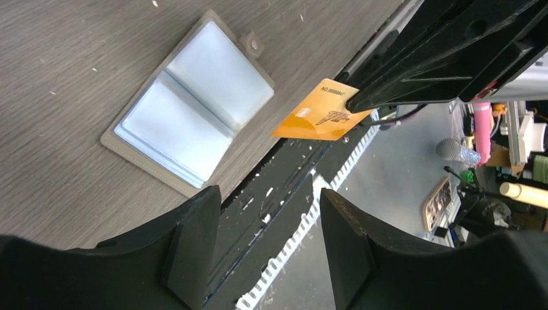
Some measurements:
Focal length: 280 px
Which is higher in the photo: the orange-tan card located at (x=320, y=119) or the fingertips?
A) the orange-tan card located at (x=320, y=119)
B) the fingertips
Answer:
A
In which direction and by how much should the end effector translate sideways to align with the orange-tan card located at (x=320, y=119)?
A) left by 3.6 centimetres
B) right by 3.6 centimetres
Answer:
B
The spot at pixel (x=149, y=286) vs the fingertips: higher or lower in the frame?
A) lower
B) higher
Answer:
A
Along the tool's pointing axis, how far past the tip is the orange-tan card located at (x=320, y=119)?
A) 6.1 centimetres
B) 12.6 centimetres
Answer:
A
